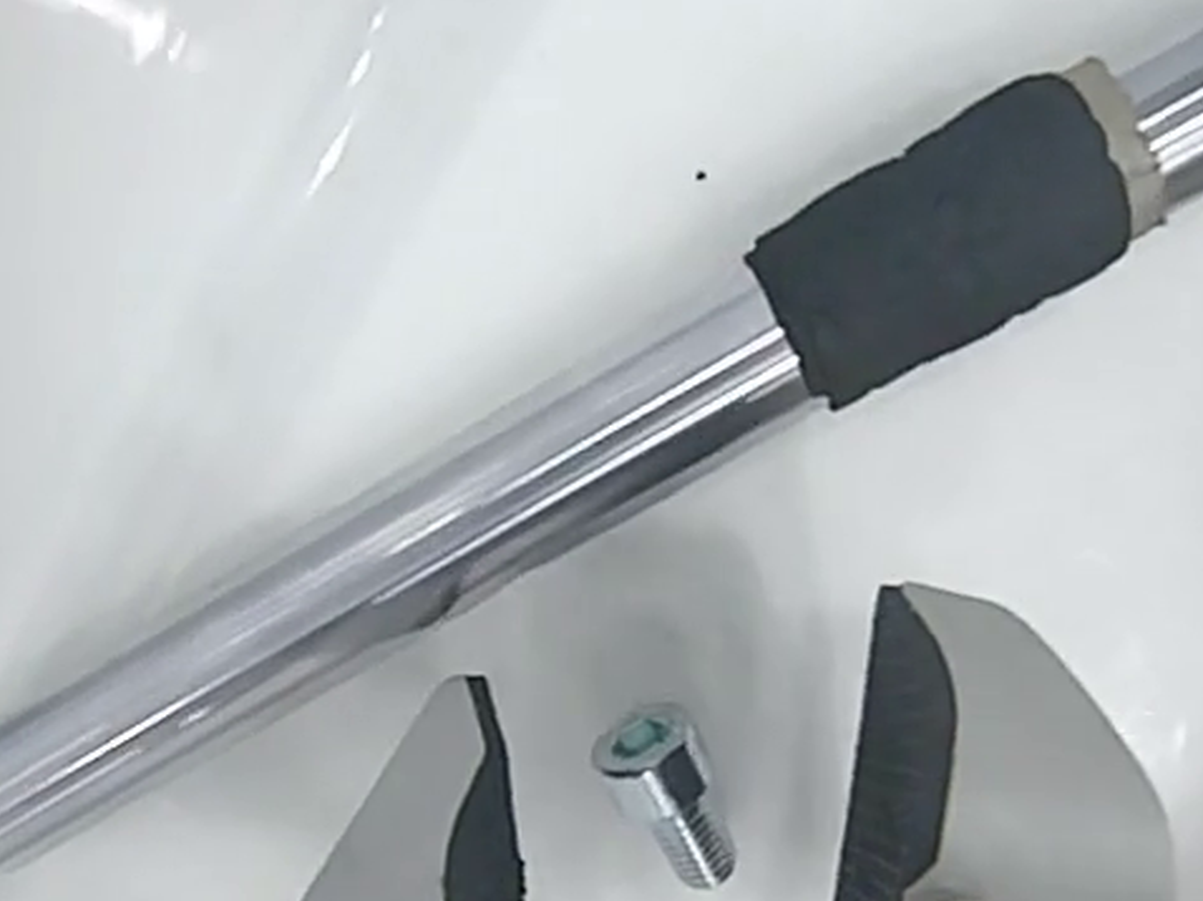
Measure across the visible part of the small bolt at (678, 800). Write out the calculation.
True span: about 2.5 cm
Edges: (626, 717), (728, 879)
Span in pixels = sqrt((728 - 626)^2 + (879 - 717)^2) = 191 px
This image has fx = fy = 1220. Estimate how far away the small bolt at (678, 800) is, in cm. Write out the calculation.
Depth = focal length * true span / span in pixels = 1220 * 2.5 / 191 = 16.0 cm
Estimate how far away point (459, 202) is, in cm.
13.1
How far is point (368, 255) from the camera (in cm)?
13.2
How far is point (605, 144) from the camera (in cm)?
13.0
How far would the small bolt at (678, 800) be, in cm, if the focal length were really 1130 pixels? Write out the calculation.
Depth = focal length * true span / span in pixels = 1130 * 2.5 / 191 = 14.8 cm
